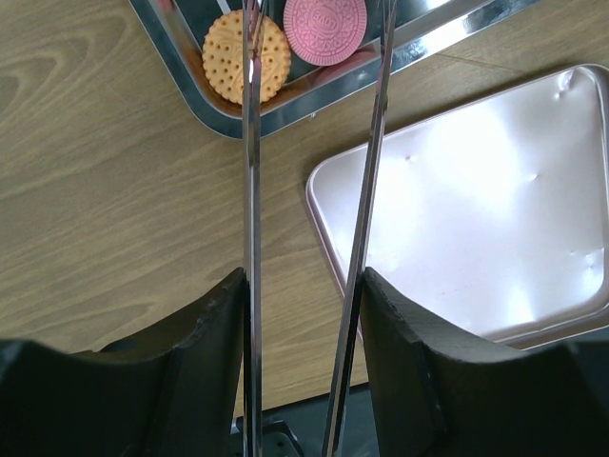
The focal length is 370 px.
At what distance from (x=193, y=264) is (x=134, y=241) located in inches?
1.72

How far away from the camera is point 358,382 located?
0.31 m

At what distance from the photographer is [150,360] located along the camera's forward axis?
6.0cm

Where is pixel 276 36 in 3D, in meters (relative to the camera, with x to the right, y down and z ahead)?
(-0.017, -0.104, 0.198)

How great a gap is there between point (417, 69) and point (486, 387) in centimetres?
20.5

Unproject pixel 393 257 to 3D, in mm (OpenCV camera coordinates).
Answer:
(60, 18, 259)

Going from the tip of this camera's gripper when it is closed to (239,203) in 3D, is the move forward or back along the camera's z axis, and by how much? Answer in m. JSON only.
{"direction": "forward", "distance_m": 0.098}

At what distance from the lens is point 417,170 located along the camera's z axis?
0.23 m

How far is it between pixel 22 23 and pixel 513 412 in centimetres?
28.5

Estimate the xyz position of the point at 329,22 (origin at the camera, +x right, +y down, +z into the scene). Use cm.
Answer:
(1.2, -11.2, 19.8)

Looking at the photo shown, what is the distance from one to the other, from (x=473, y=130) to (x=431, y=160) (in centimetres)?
2.9

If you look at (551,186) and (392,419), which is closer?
(392,419)

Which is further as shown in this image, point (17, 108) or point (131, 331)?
point (131, 331)

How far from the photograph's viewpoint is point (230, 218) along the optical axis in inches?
9.91

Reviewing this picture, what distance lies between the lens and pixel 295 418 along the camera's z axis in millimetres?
322

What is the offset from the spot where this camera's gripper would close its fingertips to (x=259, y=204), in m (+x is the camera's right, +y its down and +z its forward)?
(-0.030, -0.036, 0.096)

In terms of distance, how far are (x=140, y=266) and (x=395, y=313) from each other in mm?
224

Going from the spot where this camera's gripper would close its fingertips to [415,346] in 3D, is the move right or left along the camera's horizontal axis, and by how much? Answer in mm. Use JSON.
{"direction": "right", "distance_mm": 23}

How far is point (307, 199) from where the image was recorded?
244mm

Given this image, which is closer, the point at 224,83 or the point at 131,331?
the point at 224,83

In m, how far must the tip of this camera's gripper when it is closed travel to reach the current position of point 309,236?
0.11

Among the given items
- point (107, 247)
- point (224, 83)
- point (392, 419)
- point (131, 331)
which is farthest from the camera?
point (131, 331)

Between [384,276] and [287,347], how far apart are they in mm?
97

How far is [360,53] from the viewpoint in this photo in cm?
20.8

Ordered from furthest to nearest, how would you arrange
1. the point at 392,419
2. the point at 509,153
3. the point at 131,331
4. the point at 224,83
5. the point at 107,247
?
the point at 131,331 → the point at 107,247 → the point at 509,153 → the point at 224,83 → the point at 392,419

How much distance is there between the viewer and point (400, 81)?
21.6 cm

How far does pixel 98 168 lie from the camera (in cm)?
24.0
